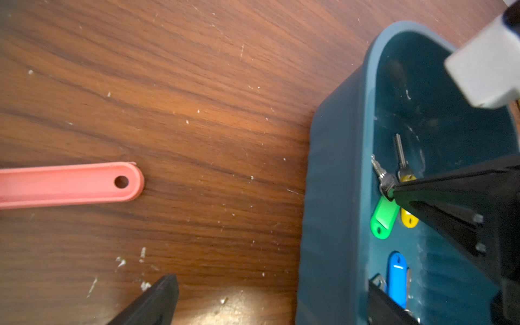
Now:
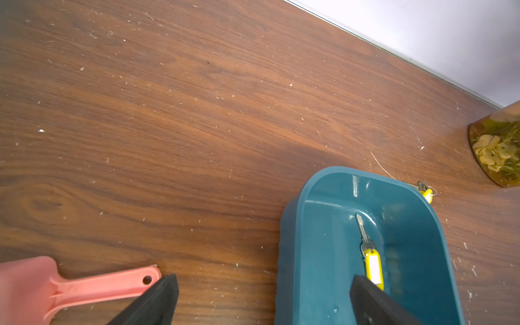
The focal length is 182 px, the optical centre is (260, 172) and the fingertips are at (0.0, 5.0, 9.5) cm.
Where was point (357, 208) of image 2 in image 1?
[399, 125]
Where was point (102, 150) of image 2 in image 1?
out of view
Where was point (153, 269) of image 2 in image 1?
[131, 166]
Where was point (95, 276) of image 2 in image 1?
[31, 168]
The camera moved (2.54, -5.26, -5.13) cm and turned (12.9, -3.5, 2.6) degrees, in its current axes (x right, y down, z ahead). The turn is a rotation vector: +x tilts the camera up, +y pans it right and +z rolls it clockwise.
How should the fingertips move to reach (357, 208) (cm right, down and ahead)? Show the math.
Match in image 1: (399, 125)
Lens distortion: small
Without the rotation = (399, 125) rotated by (-12.9, 3.5, -2.6) degrees = (410, 159)
Parallax in x = 410 − 357 = 53 px
Pixels from centre = 410 − 260 = 150 px
Depth = (focal length × move right − pixels from centre × move ahead) ÷ parallax = (182 × 2.54 − 150 × (-5.13)) ÷ 53 = (462.28 − (-769.5)) ÷ 53 = 1231.78 ÷ 53 = 23.2 cm
Right of the camera ≈ 12.5 cm
Down from the camera ≈ 4.3 cm
Offset = (right, down, depth) − fingertips = (12.5, 4.3, 23.2) − (0.0, 5.0, 9.5) = (12.5, -0.7, 13.7) cm
Between the fingers? no
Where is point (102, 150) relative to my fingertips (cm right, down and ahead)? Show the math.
Match in image 1: out of view, so can't triangulate
Depth by eye ≈ 17.2 cm
Right of the camera = (x − centre x) × depth ÷ focal length = (102 − 260) × 17.2 ÷ 182 = -14.9 cm
Down from the camera = (y − centre y) × depth ÷ focal length = (150 − 172) × 17.2 ÷ 182 = -2.1 cm
Offset = (right, down, depth) − fingertips = (-14.9, -2.1, 17.2) − (0.0, 5.0, 9.5) = (-14.9, -7.1, 7.7) cm
Between the fingers? no
